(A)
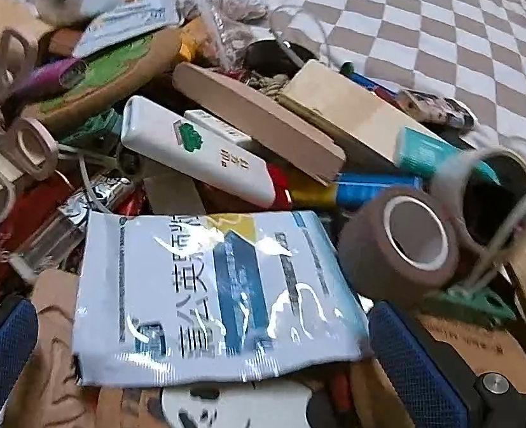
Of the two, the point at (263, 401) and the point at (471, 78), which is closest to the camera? the point at (263, 401)
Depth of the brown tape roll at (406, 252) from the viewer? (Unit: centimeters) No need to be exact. 13 cm
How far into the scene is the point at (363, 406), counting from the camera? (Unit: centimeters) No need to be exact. 11 cm
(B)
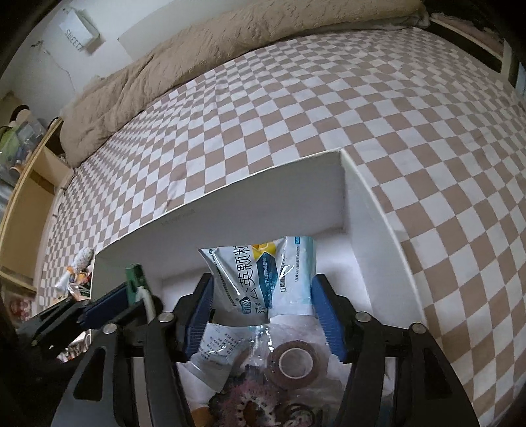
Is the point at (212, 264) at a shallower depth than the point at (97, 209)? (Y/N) Y
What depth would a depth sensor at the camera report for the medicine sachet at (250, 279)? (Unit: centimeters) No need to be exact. 13 cm
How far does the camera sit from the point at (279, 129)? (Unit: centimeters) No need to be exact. 32 cm
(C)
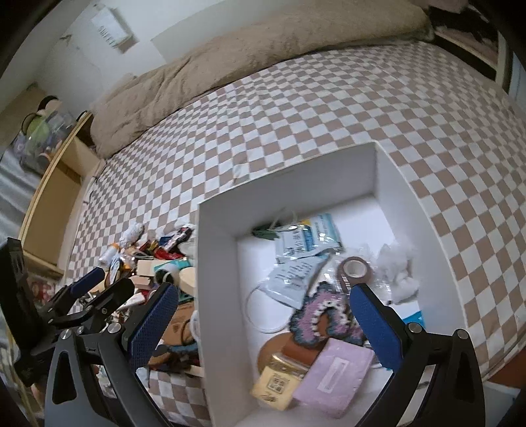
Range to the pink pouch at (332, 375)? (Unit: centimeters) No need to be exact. 18 cm
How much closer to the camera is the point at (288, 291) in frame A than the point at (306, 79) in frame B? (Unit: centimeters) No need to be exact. 24 cm
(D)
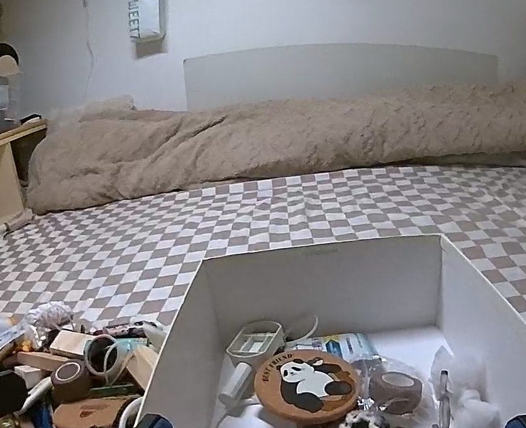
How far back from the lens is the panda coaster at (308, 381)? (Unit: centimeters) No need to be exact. 31 cm
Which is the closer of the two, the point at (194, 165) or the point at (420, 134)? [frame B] the point at (420, 134)
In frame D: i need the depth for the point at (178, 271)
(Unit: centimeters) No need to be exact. 65 cm
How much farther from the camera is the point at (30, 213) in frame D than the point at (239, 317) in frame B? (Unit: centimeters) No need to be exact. 100 cm
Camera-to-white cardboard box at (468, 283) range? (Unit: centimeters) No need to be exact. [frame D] 31 cm
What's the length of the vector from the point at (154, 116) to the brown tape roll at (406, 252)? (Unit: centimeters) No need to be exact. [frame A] 10 cm
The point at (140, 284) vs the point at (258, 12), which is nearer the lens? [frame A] the point at (140, 284)
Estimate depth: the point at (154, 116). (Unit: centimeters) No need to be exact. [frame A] 13 cm
